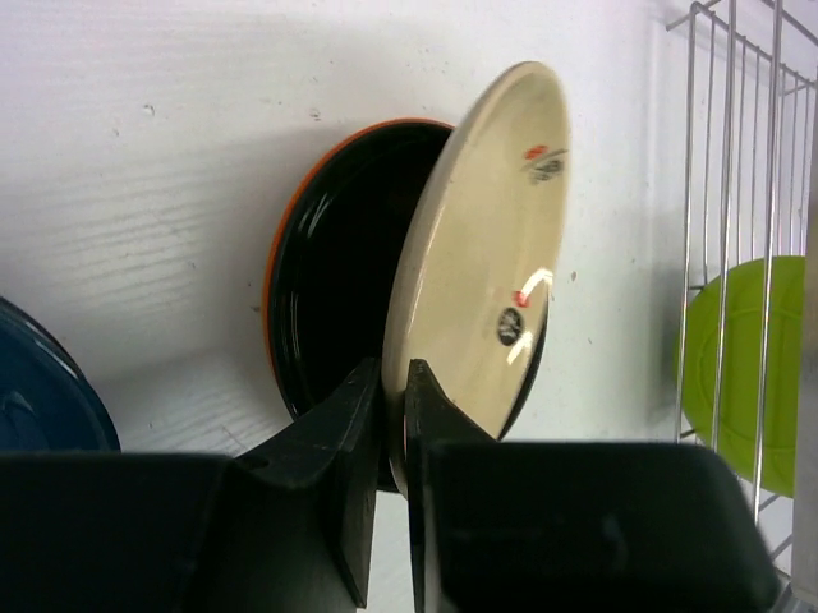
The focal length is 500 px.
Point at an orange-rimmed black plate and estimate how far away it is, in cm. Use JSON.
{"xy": [338, 256], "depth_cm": 17.5}
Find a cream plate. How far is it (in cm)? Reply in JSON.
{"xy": [479, 256], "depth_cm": 21.6}
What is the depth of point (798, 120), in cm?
53.3
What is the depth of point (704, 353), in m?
0.340
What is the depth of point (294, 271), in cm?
16.5
